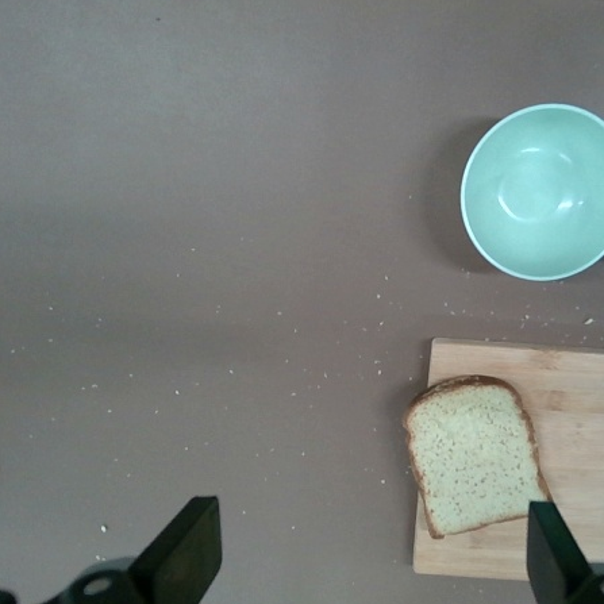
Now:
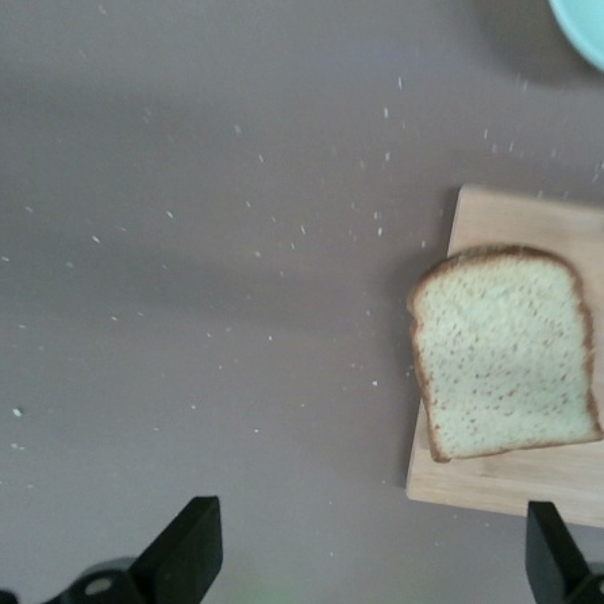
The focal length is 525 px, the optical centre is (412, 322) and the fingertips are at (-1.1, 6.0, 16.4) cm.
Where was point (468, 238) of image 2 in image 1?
[440, 373]
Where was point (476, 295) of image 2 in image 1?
[449, 412]
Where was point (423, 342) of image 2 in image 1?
[416, 449]
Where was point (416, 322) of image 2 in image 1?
[410, 435]
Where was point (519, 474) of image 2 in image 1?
[499, 544]
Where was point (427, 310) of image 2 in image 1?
[417, 426]
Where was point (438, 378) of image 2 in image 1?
[429, 474]
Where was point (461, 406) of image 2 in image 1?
[448, 493]
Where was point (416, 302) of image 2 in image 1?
[409, 421]
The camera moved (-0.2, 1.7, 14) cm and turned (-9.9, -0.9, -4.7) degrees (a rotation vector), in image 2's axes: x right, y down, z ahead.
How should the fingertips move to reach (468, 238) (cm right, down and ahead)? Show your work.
Same point in image 1: (440, 373)
Lens distortion: small
Corrected for the turn = (440, 373) rotated by (9.9, 0.9, 4.7) degrees = (448, 285)
Shift in y = 285 − 238 = 47 px
Pixels from centre = 285 − 322 = -37 px
Depth = (focal length × move down − pixels from centre × move ahead) ÷ shift = (525 × 1.7 − (-37) × 14) ÷ 47 = (892.5 − (-518)) ÷ 47 = 1410.5 ÷ 47 = 30.0 cm
Right of the camera = (x − centre x) × depth ÷ focal length = (468 − 412) × 30.0 ÷ 525 = 3.2 cm
Down from the camera = (y − centre y) × depth ÷ focal length = (238 − 322) × 30.0 ÷ 525 = -4.8 cm
From the fingertips = (right, down, depth) − fingertips = (3.2, -4.8, 30.0) − (-1.1, 6.0, 16.4) = (4.3, -10.8, 13.6) cm
Between the fingers? no
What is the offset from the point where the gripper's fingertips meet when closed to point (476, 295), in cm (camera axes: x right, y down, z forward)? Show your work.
Same point in image 1: (449, 412)
Lens distortion: small
Corrected for the turn = (449, 412) rotated by (9.9, 0.9, 4.7) degrees = (453, 324)
Shift in y = 324 − 295 = 29 px
Pixels from centre = 324 − 322 = 2 px
Depth = (focal length × move down − pixels from centre × move ahead) ÷ shift = (525 × 1.7 − 2 × 14) ÷ 29 = (892.5 − 28) ÷ 29 = 864.5 ÷ 29 = 29.8 cm
Right of the camera = (x − centre x) × depth ÷ focal length = (476 − 412) × 29.8 ÷ 525 = 3.6 cm
Down from the camera = (y − centre y) × depth ÷ focal length = (295 − 322) × 29.8 ÷ 525 = -1.5 cm
From the fingertips = (right, down, depth) − fingertips = (3.6, -1.5, 29.8) − (-1.1, 6.0, 16.4) = (4.7, -7.5, 13.4) cm
Between the fingers? no
